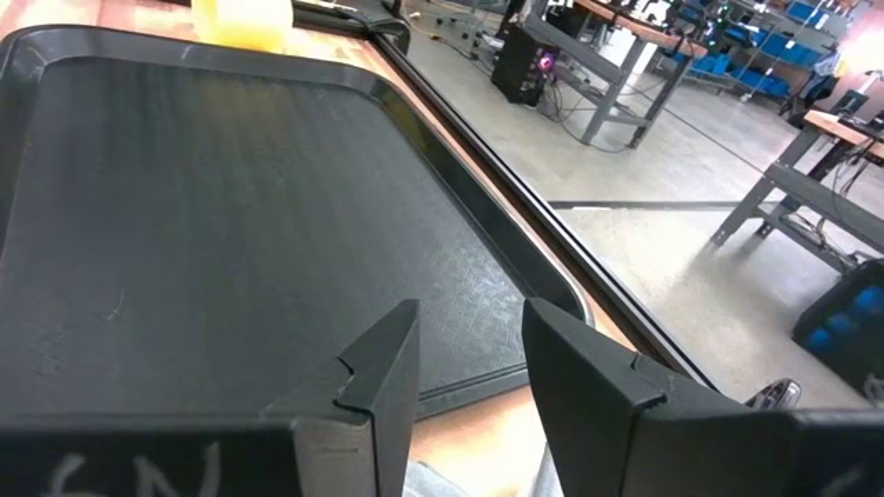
### After a 410 millimeters push forward along its pointing axis, is the end effector still shy of the tray seen at (207,207)? Write 1 for yes and 0 for no.
0

### The tray seen at (207,207) - right of the hand or not? Write 1 for yes and 0 for no.
0

